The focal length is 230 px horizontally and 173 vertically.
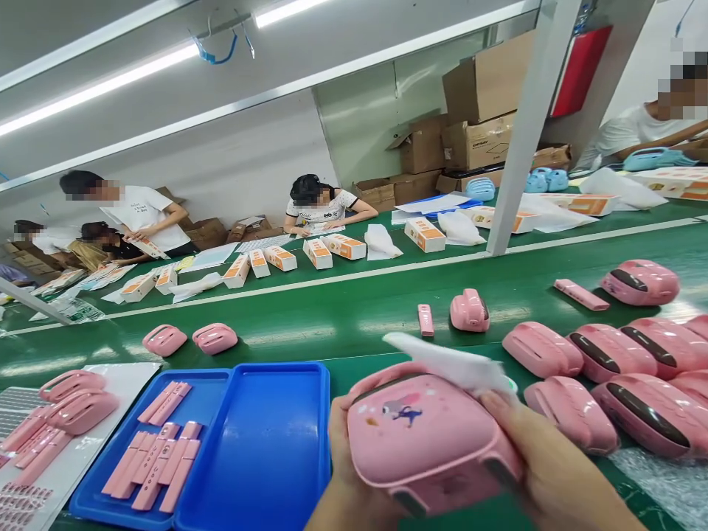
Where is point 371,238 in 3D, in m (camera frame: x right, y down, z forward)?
(0.074, -0.172, 1.149)

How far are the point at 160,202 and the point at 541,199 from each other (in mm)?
2100

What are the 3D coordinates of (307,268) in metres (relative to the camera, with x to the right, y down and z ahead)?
(-0.217, 0.018, 1.062)

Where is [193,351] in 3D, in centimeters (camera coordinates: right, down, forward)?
(-57.6, 41.8, 72.2)

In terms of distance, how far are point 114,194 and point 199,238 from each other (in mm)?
1813

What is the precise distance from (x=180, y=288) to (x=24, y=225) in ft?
8.294

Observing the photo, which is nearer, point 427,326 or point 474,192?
point 427,326

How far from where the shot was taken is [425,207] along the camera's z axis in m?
1.422

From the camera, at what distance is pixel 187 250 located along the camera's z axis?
1.674 meters

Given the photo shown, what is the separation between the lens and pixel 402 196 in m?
3.047

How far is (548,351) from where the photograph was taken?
52.8 centimetres

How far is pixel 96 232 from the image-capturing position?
154.8cm

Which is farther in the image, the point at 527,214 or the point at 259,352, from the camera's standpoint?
the point at 527,214

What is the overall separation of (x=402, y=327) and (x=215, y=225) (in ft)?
10.760

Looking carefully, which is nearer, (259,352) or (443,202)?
(259,352)

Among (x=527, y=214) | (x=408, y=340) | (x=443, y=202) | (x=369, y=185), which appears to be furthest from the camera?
(x=369, y=185)

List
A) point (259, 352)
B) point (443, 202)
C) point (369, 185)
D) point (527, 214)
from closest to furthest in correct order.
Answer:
point (259, 352)
point (527, 214)
point (443, 202)
point (369, 185)

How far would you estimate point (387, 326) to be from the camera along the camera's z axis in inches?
27.77

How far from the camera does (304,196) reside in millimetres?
1319

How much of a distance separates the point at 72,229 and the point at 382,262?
316.2cm

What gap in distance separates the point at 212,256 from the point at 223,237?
214.4 centimetres

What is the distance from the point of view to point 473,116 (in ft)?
7.208

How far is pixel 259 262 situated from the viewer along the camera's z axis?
1.065 meters
